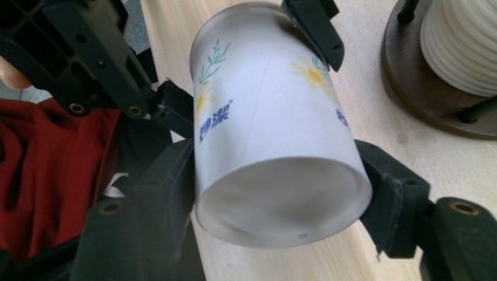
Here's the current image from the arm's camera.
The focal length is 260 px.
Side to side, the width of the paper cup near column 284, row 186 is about 43 mm.
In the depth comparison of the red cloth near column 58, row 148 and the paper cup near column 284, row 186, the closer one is the paper cup.
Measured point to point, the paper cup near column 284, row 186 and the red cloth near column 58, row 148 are 270 mm apart.
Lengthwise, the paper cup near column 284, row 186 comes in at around 87 mm.
